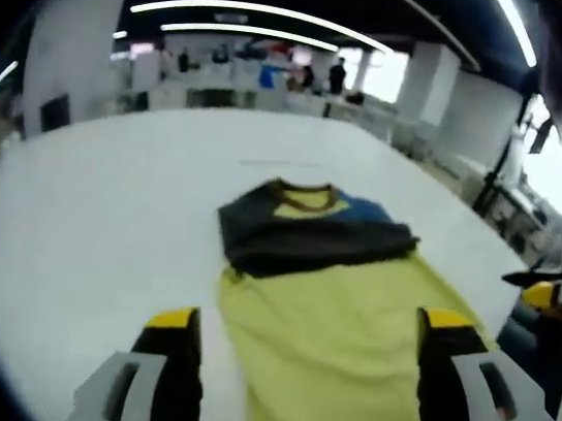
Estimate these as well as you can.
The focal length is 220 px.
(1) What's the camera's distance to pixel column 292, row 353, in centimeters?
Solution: Somewhere near 17.9 cm.
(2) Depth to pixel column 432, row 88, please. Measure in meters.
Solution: Close to 2.932 m.
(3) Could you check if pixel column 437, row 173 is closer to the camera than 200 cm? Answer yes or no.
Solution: No.
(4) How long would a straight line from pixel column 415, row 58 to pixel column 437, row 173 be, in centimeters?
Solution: About 252.5 cm.
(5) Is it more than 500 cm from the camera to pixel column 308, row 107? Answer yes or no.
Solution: No.
